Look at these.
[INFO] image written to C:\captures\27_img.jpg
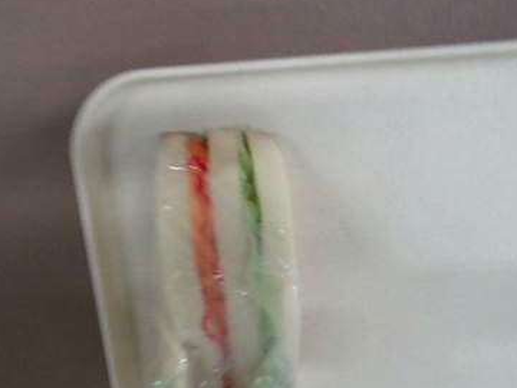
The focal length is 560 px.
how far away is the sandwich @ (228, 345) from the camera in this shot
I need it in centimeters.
19.6cm
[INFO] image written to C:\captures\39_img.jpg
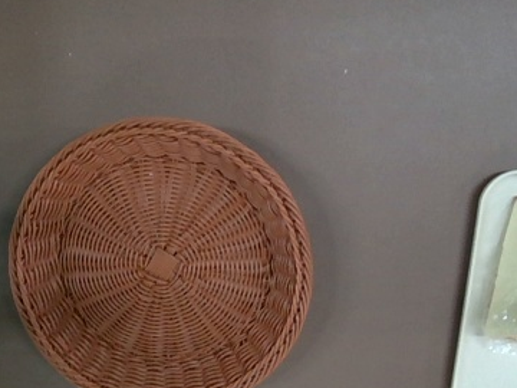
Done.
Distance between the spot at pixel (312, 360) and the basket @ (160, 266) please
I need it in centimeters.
19.1cm
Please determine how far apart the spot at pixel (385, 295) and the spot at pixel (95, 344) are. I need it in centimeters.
30.8cm
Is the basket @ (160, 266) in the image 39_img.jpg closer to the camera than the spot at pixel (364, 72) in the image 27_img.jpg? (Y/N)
N
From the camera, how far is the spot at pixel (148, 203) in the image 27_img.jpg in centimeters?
23.6cm
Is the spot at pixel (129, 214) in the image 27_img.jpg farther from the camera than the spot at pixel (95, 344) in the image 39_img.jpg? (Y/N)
N
